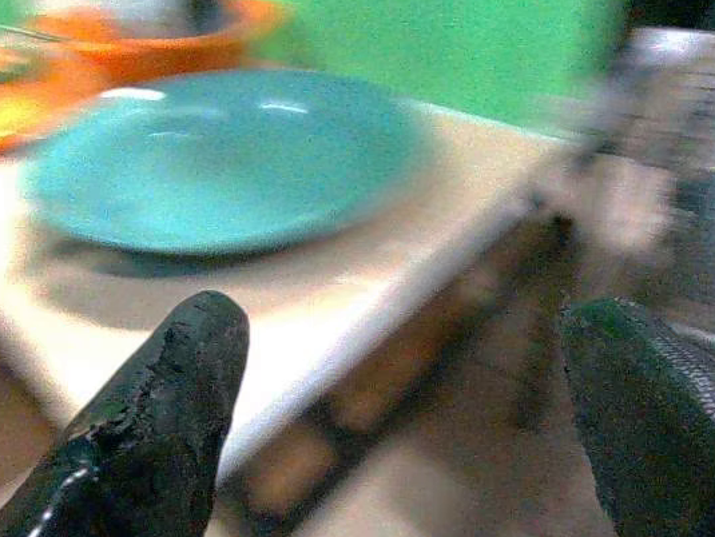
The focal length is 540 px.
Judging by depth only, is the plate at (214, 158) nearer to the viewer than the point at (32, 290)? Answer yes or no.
no
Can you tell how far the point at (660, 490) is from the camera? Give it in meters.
approximately 0.07 meters
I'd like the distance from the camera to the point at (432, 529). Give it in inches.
approximately 32 inches
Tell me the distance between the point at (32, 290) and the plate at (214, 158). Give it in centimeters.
approximately 13 centimeters
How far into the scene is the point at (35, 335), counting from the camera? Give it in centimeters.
approximately 23 centimeters
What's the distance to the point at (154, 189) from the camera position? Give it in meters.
approximately 0.31 meters
